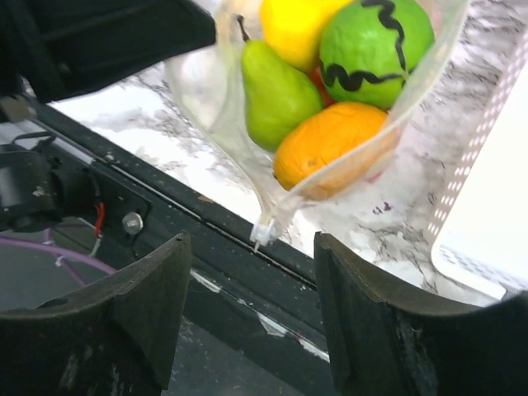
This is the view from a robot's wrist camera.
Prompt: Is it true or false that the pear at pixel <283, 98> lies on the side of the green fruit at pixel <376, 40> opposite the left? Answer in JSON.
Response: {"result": "false"}

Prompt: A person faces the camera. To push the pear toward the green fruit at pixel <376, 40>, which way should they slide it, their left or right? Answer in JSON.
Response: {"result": "left"}

